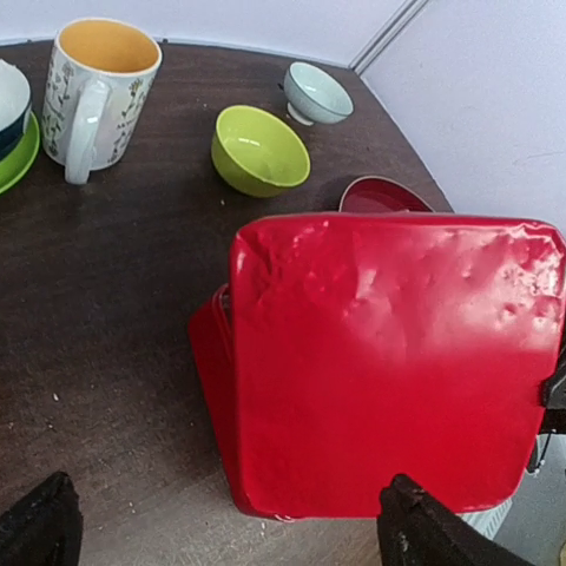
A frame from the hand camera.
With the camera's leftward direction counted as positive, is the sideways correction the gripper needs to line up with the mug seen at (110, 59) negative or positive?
positive
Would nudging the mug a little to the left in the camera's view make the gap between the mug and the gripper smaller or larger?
larger
